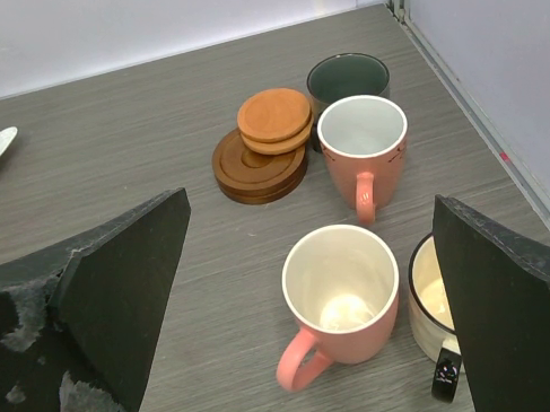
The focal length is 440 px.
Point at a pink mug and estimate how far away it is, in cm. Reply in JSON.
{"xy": [340, 277], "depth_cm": 36.2}
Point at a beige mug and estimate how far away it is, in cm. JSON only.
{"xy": [430, 316], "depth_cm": 30.6}
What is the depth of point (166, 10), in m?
0.698
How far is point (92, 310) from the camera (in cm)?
8.8
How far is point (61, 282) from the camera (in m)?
0.078
